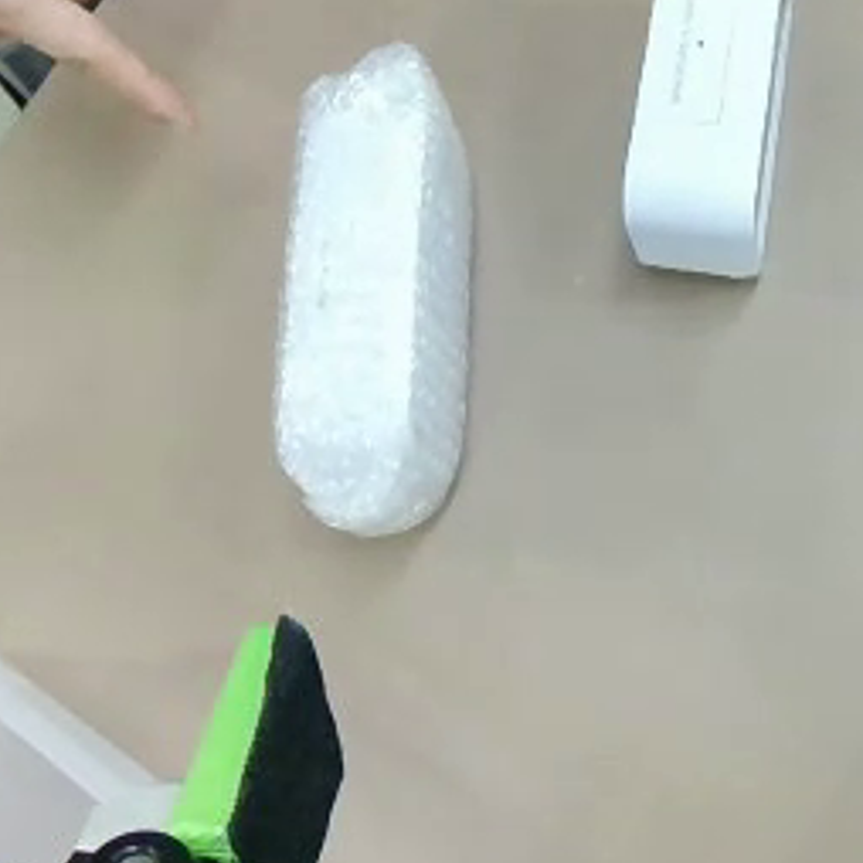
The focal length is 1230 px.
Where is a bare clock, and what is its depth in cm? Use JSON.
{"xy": [711, 86], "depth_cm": 43.7}
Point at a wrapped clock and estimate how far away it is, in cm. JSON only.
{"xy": [375, 293], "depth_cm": 41.7}
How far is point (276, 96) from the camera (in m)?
0.542
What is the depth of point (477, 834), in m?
0.426
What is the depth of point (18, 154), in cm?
55.1
